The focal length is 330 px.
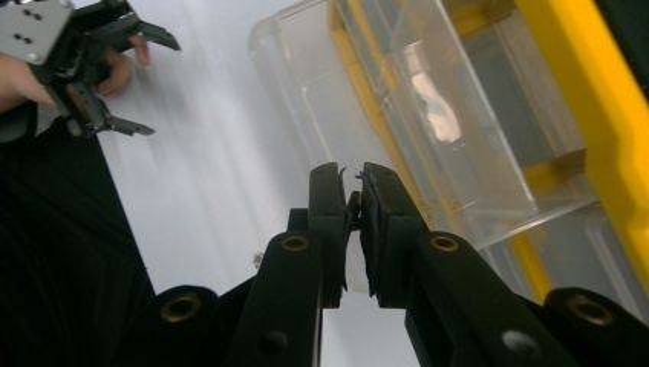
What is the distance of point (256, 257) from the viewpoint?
0.416m

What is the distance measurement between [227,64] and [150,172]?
0.170 meters

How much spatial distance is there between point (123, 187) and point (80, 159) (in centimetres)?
13.4

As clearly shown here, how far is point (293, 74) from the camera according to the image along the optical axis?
43.1 cm

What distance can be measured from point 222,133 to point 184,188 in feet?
0.279

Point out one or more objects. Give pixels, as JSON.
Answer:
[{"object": "clear drawer", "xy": [429, 115]}]

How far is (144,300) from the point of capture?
48.4 cm

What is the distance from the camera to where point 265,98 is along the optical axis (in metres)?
0.432

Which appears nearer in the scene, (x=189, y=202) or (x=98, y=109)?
(x=98, y=109)

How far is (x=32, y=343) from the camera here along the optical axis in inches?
15.69

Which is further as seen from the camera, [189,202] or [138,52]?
[189,202]

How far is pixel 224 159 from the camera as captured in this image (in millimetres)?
425

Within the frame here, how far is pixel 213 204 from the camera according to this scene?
1.380 feet

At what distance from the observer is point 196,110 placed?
0.430 meters

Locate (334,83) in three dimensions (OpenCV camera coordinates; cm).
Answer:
(1.4, -13.0, 43.2)

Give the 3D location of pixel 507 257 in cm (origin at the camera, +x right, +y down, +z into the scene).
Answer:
(12.1, 4.9, 21.9)

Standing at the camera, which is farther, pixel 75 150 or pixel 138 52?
pixel 75 150

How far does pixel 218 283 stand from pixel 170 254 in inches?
2.75
